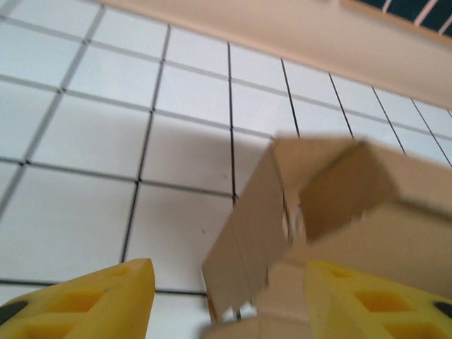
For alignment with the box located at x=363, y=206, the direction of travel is right.
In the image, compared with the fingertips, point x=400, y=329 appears lower.
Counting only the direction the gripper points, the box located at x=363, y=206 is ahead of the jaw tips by 5 cm.
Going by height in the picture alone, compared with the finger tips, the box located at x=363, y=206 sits higher.
